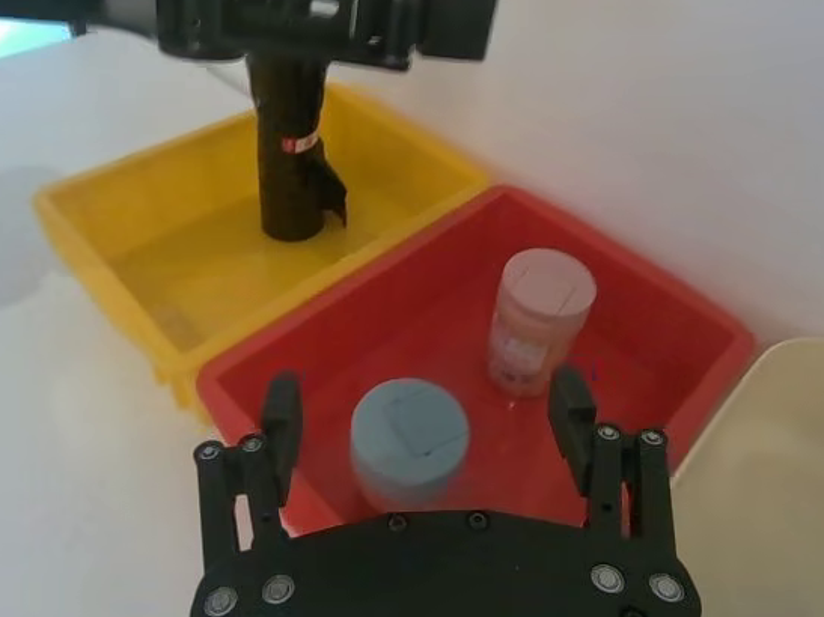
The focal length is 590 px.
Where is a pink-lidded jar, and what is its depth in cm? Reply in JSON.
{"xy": [547, 289], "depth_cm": 31.3}
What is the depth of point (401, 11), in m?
0.14
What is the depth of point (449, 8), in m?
0.14
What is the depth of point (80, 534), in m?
0.29
